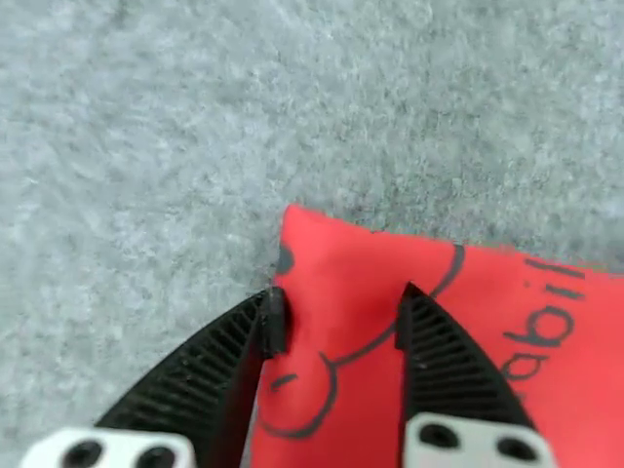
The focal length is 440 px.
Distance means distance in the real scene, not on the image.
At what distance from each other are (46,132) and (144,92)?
1.05 inches

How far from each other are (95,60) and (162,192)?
0.122 feet

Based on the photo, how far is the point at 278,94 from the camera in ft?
0.404

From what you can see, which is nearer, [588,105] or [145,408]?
[145,408]

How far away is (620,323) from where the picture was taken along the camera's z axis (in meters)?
0.137

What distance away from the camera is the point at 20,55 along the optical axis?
11.2 cm

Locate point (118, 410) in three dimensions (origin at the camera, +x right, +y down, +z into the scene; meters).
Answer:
(-0.034, 0.034, 0.083)

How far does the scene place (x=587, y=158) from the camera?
0.141 m

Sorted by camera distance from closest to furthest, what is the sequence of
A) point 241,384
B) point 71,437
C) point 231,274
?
point 71,437 → point 241,384 → point 231,274

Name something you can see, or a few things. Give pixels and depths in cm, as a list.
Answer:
- red shirt [487, 302]: 13.4 cm

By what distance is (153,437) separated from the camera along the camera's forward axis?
0.074 metres

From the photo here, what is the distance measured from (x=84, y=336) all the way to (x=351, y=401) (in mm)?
75

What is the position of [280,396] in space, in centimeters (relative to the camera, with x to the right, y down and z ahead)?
(-0.6, 4.7, 12.5)

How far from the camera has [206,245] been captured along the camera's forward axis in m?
0.121

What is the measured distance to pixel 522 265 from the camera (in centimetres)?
13.6

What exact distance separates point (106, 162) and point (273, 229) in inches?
1.85

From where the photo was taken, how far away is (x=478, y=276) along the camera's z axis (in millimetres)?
132

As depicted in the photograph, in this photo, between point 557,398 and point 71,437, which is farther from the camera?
point 557,398
